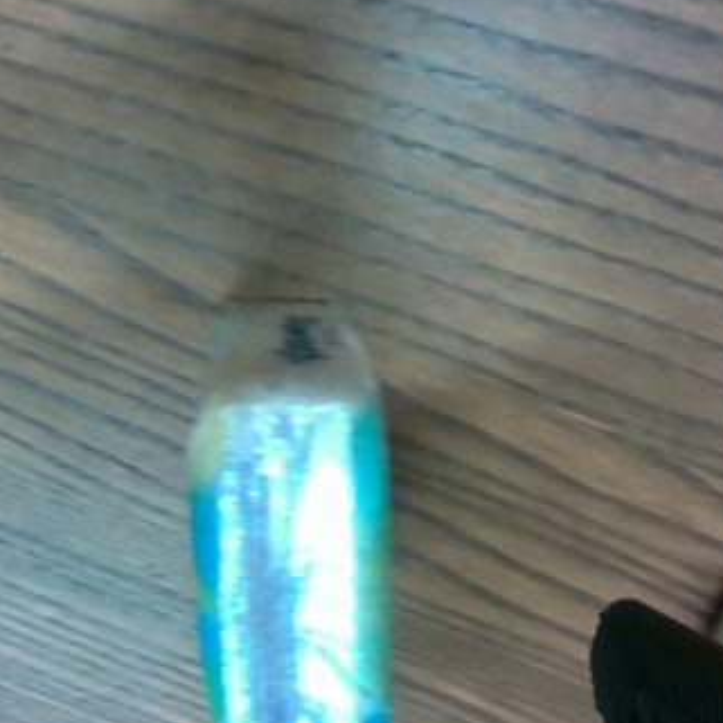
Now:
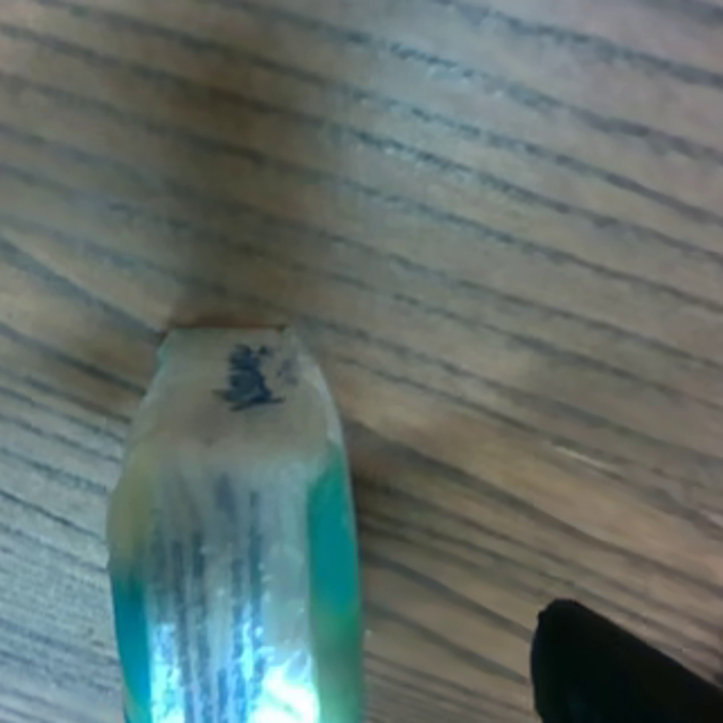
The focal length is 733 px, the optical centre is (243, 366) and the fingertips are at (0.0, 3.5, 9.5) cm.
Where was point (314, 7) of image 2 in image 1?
[354, 30]
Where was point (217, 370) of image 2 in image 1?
[272, 334]
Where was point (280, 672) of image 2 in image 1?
[324, 571]
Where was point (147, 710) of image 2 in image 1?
[217, 601]
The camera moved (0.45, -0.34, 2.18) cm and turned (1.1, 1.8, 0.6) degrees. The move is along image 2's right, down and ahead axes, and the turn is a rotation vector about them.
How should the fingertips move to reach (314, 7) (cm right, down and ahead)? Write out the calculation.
Match in image 1: (354, 30)
Lens distortion: small
With the camera's turn undone = (354, 30) rotated by (-1.1, -1.8, -0.6) degrees = (326, 47)
Disparity in y = 47 − 7 = 40 px
Pixels from centre = 47 − 366 = -319 px
Depth = (focal length × move down − pixels from centre × move ahead) ÷ disparity = (733 × (-0.34) − (-319) × 2.18) ÷ 40 = (-249.22 − (-695.42)) ÷ 40 = 446.2 ÷ 40 = 11.2 cm
Right of the camera = (x − centre x) × depth ÷ focal length = (314 − 243) × 11.2 ÷ 733 = 1.1 cm
Down from the camera = (y − centre y) × depth ÷ focal length = (7 − 366) × 11.2 ÷ 733 = -5.5 cm
From the fingertips = (right, down, depth) − fingertips = (1.1, -5.5, 11.2) − (0.0, 3.5, 9.5) = (1.1, -9.0, 1.7) cm
Between the fingers? no
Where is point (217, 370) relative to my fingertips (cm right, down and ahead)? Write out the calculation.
Match in image 1: (272, 334)
Lens distortion: small
With the camera's turn undone = (272, 334) rotated by (-1.1, -1.8, -0.6) degrees = (249, 348)
Disparity in x = 249 − 217 = 32 px
Pixels from centre = 249 − 243 = 6 px
Depth = (focal length × move right − pixels from centre × move ahead) ÷ disparity = (733 × 0.45 − 6 × 2.18) ÷ 32 = (329.85 − 13.08) ÷ 32 = 316.77 ÷ 32 = 9.9 cm
Right of the camera = (x − centre x) × depth ÷ focal length = (217 − 243) × 9.9 ÷ 733 = -0.4 cm
Down from the camera = (y − centre y) × depth ÷ focal length = (370 − 366) × 9.9 ÷ 733 = 0.1 cm
From the fingertips = (right, down, depth) − fingertips = (-0.4, 0.1, 9.9) − (0.0, 3.5, 9.5) = (-0.4, -3.4, 0.4) cm
Between the fingers? no
